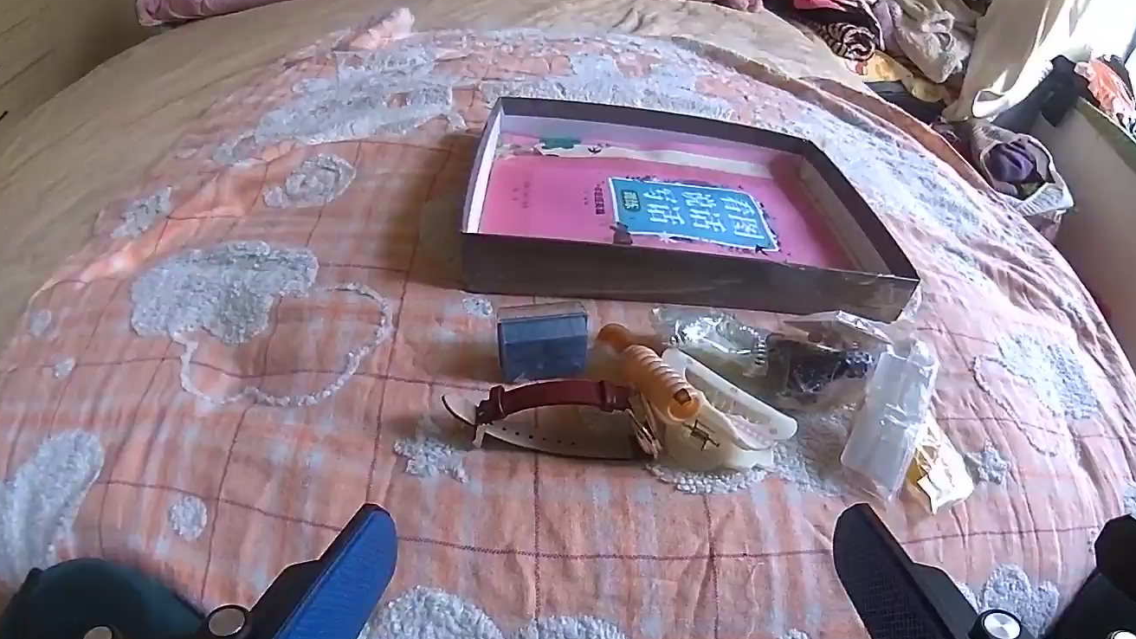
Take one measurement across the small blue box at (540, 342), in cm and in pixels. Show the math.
Physical size ≈ 4.3 cm
Opposite edges: (497, 346), (587, 338)
Size in pixels = √((587 − 497)² + (346 − 338)²) = 90 px
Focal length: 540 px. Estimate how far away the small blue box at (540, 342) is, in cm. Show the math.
Depth = focal length × physical size ÷ size in pixels = 540 × 4.3 ÷ 90 = 25.8 cm
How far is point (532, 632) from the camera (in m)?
0.195
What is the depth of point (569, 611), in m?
0.202
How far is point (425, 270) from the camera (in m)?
0.305
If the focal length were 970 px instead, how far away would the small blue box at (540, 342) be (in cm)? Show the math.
Depth = focal length × physical size ÷ size in pixels = 970 × 4.3 ÷ 90 = 46.3 cm
